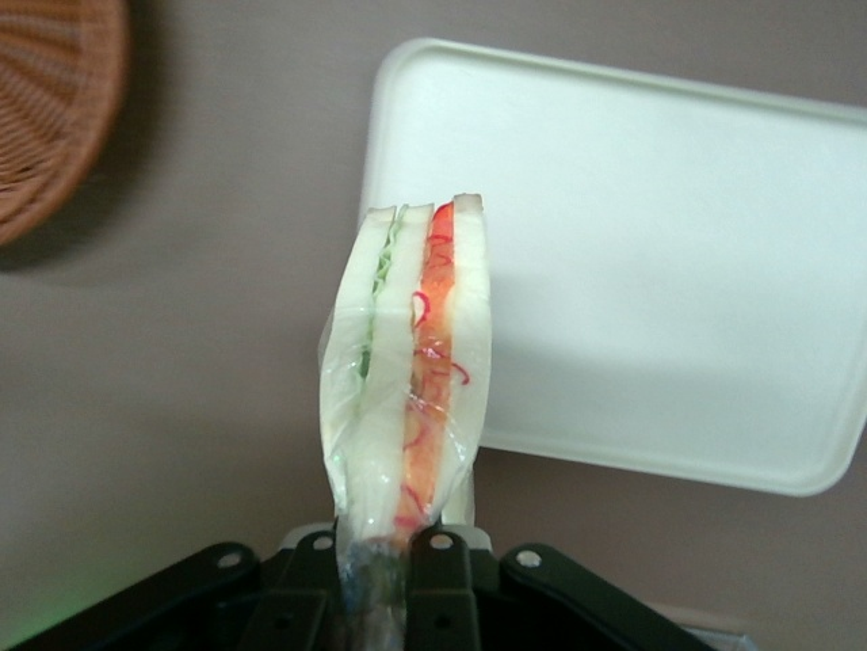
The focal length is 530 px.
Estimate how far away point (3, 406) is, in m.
0.403
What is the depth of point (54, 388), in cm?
39.8
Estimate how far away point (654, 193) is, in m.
0.351
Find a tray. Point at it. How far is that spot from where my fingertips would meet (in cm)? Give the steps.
Where the fingertips would meet: at (398, 501), depth ≈ 16.3 cm
Tray: at (650, 259), depth ≈ 36.1 cm
Forward = object depth − fingertip depth = 36.1 − 16.3 = 19.8 cm
Right of the fingertips ≈ 15.9 cm
Down from the fingertips ≈ -10.3 cm
Distance = √(forward² + right² + down²) = √(19.8² + 15.9² + (-10.3)²) = 27.4 cm
